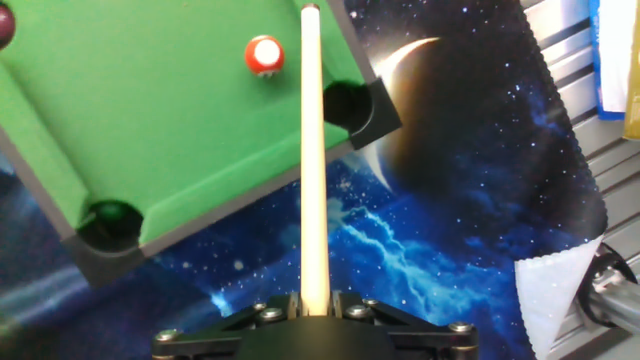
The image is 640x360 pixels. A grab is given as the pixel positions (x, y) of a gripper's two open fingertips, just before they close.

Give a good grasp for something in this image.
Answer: [[231, 39], [294, 76]]

